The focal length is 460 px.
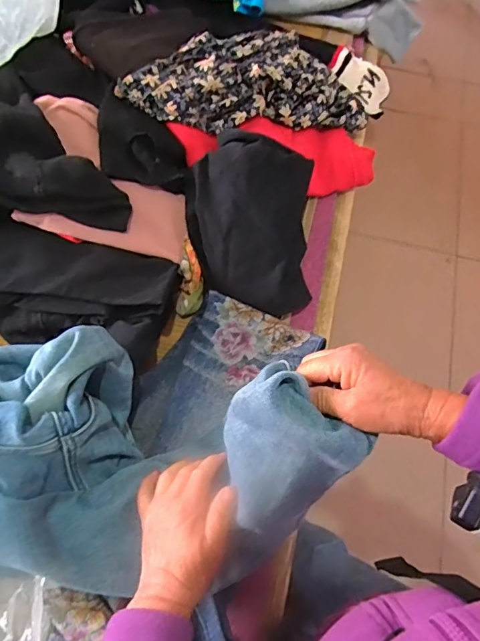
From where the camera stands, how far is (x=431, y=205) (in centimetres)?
159.9

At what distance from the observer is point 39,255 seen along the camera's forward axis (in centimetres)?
58.8

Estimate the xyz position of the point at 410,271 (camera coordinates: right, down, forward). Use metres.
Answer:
(0.548, -0.158, 1.479)

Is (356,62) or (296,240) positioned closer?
(296,240)

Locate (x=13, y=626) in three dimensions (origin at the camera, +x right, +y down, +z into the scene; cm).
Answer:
(-25.1, 33.8, 50.9)

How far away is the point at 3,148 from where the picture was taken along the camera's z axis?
0.577m

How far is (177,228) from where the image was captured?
2.090 ft

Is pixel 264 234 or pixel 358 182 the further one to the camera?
pixel 358 182

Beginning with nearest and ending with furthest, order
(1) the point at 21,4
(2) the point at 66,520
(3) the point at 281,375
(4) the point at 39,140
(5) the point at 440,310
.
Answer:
(3) the point at 281,375
(2) the point at 66,520
(4) the point at 39,140
(1) the point at 21,4
(5) the point at 440,310

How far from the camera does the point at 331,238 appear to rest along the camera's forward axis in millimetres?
717

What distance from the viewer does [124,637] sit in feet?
1.127

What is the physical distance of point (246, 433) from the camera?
0.368m

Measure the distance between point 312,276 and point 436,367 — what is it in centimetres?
95.5

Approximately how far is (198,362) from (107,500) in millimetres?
202

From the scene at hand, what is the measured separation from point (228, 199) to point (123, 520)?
40.2 centimetres

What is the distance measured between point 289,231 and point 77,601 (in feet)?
1.612

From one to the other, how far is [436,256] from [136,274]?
3.886 ft

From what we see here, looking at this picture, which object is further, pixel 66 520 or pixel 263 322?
pixel 263 322

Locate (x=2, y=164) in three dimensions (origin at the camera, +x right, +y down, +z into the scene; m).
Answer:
(-0.300, -0.197, 0.582)

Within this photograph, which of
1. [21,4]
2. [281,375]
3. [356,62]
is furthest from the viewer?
[356,62]

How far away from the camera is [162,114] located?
67.7 centimetres

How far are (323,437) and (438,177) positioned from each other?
1547 millimetres

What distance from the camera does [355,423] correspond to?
0.355 m
